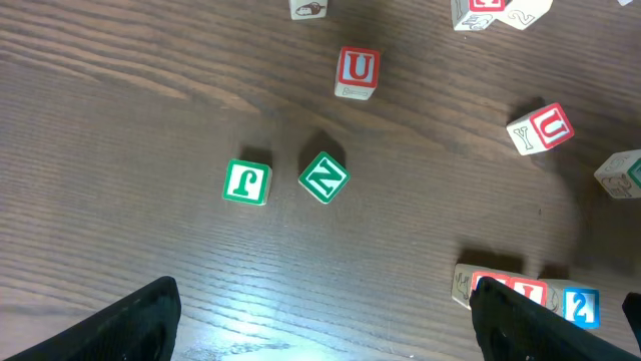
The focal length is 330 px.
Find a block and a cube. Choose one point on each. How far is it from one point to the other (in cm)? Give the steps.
Block: pixel (359, 60), depth ≈ 25.0 cm
Cube: pixel (247, 181), depth ≈ 23.9 cm
Gap in the image plane ≈ 12.4 cm
Depth gap = 25.0 − 23.9 = 1.1 cm
Straight-line distance = √(gap in the image plane² + depth gap²) = √(12.4² + 1.1²) = 12.4 cm
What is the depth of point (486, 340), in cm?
8.4
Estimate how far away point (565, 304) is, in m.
0.248
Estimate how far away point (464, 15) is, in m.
0.270
